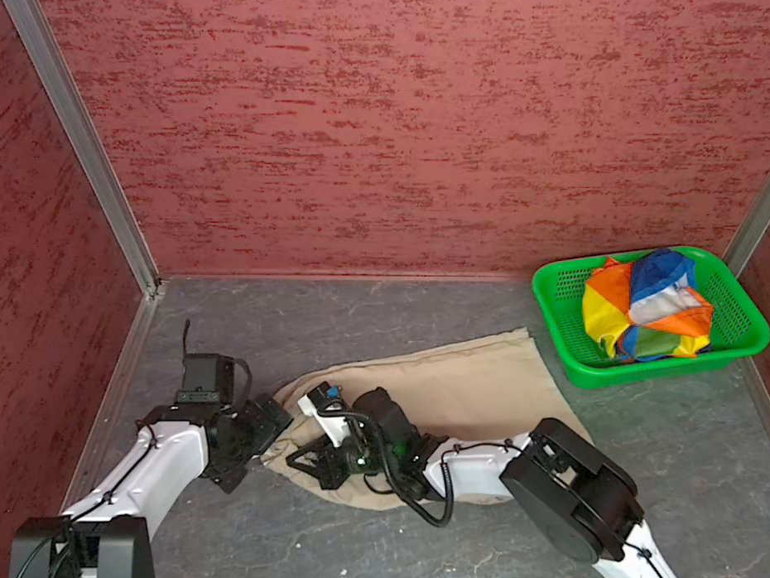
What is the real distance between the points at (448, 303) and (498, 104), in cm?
39.5
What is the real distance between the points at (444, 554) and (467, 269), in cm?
60.4
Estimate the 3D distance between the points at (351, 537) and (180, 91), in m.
0.748
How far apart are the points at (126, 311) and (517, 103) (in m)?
0.843
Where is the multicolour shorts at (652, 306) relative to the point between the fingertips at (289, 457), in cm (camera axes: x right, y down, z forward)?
59.9, -24.0, 7.7
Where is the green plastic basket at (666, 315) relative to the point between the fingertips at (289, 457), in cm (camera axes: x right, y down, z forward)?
60.8, -22.4, 4.3
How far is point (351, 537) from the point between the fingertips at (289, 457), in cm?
15.6
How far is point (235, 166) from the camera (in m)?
1.063
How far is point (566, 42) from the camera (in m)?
0.893
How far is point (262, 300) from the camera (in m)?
1.209
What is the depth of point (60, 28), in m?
0.887
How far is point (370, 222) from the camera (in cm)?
115.7
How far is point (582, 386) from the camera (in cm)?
106.2
